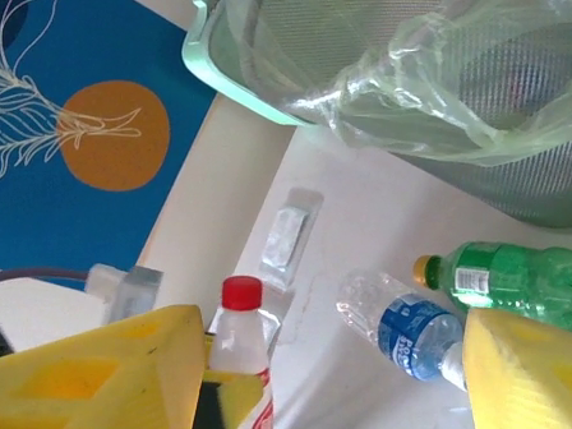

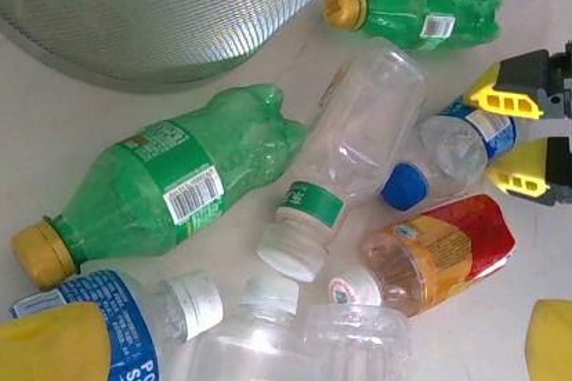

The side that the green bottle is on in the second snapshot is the left.
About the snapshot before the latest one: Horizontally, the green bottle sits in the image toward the right.
